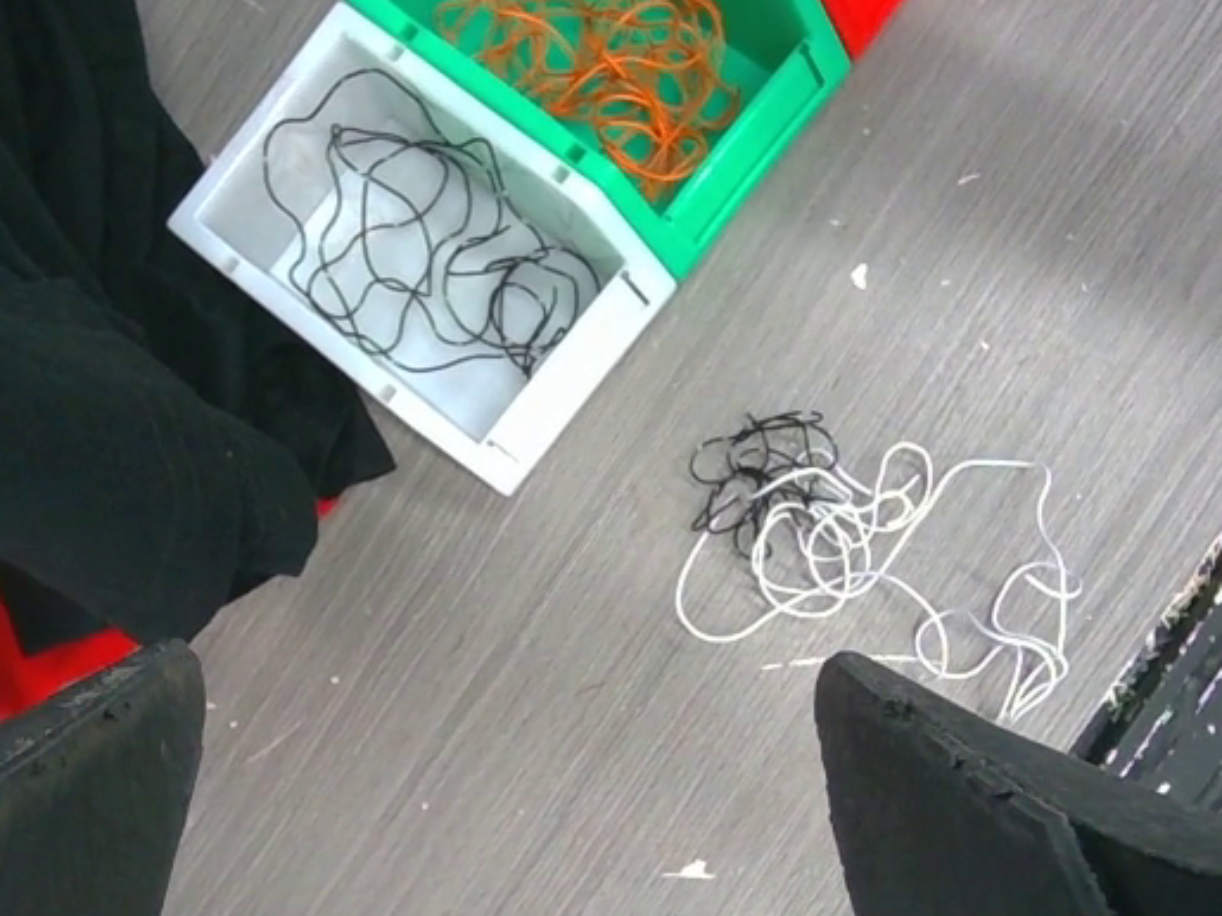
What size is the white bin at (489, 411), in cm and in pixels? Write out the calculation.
True size: about 18.4 cm
Edge pixels: (258, 111), (598, 384)
Size in the image = sqrt((598 - 258)^2 + (384 - 111)^2) = 436 px
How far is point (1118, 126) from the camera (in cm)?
45.4
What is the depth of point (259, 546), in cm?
25.6
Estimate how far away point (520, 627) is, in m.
0.48
